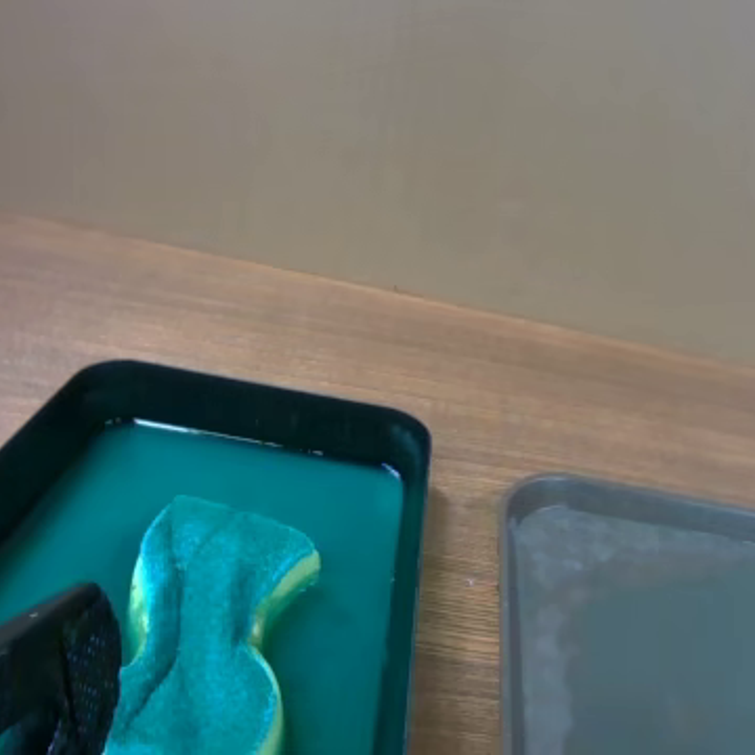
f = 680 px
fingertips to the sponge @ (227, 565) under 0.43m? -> Yes.
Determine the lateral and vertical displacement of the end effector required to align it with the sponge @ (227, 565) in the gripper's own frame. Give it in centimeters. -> Left: 9.2cm, down: 11.4cm.
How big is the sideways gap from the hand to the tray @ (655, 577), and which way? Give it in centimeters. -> Right: 10.5cm.
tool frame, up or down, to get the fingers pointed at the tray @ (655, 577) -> Down.
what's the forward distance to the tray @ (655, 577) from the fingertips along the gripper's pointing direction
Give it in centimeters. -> 20.9cm.
